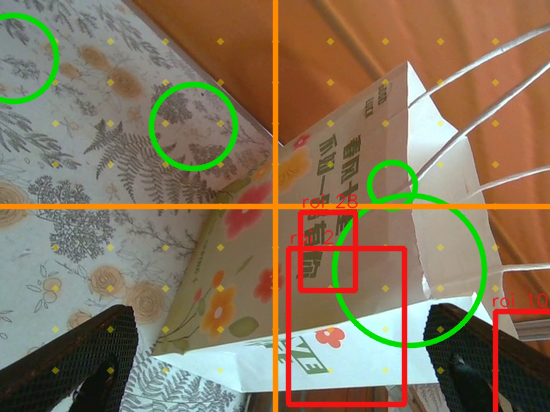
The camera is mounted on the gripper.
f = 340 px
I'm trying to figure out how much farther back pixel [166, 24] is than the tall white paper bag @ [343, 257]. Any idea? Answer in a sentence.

The depth gap between the tall white paper bag @ [343, 257] and the farther pixel [166, 24] is 0.301 m.

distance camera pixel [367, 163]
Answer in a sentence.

The distance between the lens and pixel [367, 163] is 0.219 m.

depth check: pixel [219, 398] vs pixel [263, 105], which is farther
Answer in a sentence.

Of pixel [219, 398] and pixel [263, 105], the one sitting further away is pixel [263, 105].

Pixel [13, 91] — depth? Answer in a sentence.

The range from the camera to pixel [13, 91] is 0.304 m.

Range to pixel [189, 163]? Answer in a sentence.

The range from the camera to pixel [189, 163] is 0.415 m.

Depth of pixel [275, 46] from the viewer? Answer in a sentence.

The camera depth at pixel [275, 46] is 0.480 m.

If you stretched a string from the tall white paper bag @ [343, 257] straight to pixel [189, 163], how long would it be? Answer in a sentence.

A straight line from the tall white paper bag @ [343, 257] to pixel [189, 163] would be 0.280 m long.

